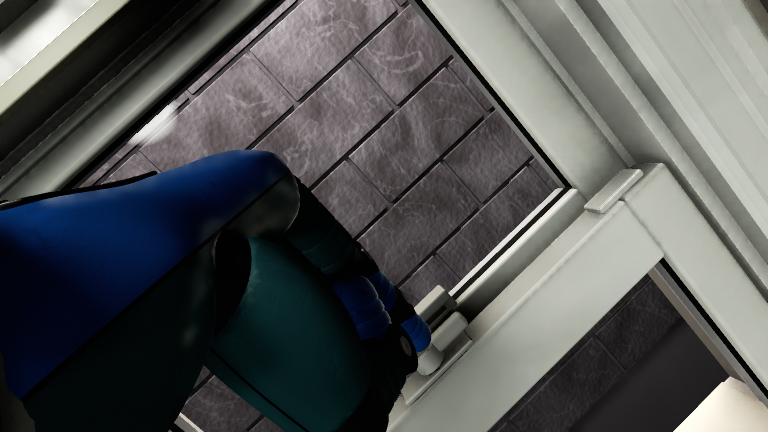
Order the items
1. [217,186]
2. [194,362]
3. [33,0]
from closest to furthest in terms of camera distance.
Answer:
[194,362] → [217,186] → [33,0]

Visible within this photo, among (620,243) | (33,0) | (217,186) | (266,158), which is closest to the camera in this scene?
(217,186)

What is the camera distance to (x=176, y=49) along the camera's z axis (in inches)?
10.01

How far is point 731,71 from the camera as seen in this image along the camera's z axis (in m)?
0.245

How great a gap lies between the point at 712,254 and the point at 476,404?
0.193 metres

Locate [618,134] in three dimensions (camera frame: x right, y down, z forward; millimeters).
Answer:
(166, -58, 294)

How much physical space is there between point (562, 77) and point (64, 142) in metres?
0.323

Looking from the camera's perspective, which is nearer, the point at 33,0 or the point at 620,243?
the point at 33,0

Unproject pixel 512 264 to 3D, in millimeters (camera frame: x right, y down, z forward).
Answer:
(94, 35, 302)

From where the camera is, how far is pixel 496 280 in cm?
30.2

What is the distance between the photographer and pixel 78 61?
231 mm

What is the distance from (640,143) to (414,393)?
0.226 m

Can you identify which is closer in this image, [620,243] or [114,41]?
[114,41]

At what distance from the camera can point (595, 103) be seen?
0.289 m

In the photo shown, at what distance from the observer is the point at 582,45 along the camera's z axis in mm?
257

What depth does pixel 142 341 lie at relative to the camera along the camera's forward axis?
5.8 centimetres

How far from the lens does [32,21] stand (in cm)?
20.7

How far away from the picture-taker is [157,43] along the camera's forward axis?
9.71 inches

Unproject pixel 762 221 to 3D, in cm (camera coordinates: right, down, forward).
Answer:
(24.3, 0.4, 26.6)

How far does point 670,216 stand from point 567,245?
7.2 cm

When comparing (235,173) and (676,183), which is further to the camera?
(676,183)

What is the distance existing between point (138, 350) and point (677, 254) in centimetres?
32.4

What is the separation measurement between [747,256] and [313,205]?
31.3 centimetres
